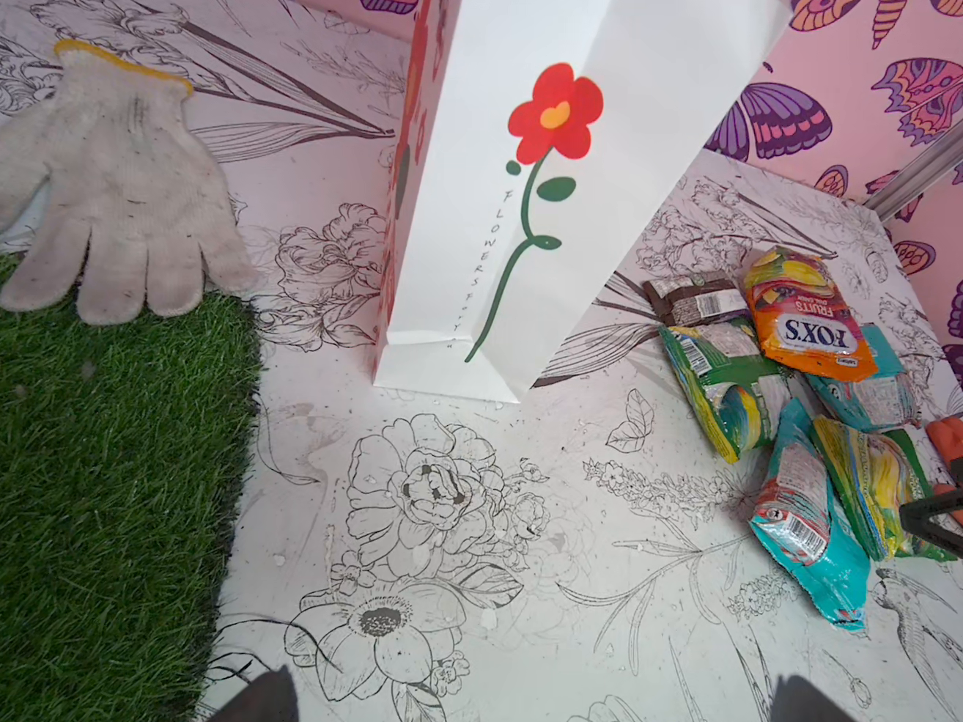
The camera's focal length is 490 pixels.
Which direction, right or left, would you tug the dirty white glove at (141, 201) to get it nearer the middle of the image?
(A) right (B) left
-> (A) right
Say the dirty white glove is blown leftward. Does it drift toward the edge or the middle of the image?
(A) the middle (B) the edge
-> (B) the edge
